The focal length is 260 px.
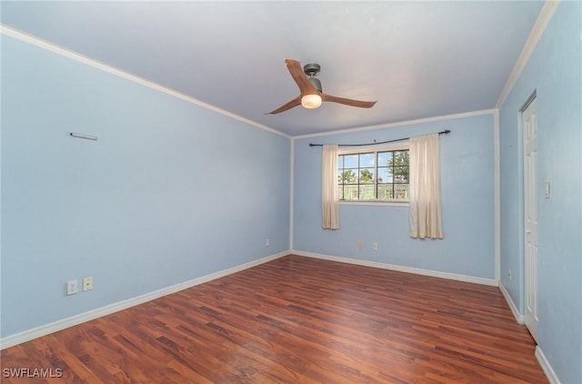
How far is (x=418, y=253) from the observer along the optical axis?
4109 mm

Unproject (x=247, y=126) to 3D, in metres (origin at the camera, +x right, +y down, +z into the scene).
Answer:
(-0.71, -1.08, 4.32)

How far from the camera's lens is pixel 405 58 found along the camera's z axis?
2346 millimetres

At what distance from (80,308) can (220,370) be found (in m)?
1.58

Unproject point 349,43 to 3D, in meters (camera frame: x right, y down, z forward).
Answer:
(0.47, -1.19, 2.11)

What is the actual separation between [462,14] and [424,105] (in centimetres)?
183

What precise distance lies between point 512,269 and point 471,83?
2030mm

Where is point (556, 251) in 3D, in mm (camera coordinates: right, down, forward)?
(1621, 363, 1612)

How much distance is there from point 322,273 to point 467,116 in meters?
3.12

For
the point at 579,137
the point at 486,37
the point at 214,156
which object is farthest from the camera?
the point at 214,156

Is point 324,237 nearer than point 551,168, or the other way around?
point 551,168

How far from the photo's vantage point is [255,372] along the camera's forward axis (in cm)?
176

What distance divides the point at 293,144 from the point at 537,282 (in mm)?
4232

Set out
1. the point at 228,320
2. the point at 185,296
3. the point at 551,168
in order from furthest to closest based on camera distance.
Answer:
the point at 185,296
the point at 228,320
the point at 551,168

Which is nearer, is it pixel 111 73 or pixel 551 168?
pixel 551 168

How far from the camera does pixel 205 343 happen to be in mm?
2105

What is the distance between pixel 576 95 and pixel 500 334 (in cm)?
196

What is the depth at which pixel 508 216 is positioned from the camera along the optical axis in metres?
2.96

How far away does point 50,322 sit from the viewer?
7.32 ft

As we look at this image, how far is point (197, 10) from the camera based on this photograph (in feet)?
5.83

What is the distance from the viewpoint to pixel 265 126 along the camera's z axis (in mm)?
4617

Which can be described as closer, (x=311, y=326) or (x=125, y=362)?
(x=125, y=362)

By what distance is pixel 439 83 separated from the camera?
2.85 m
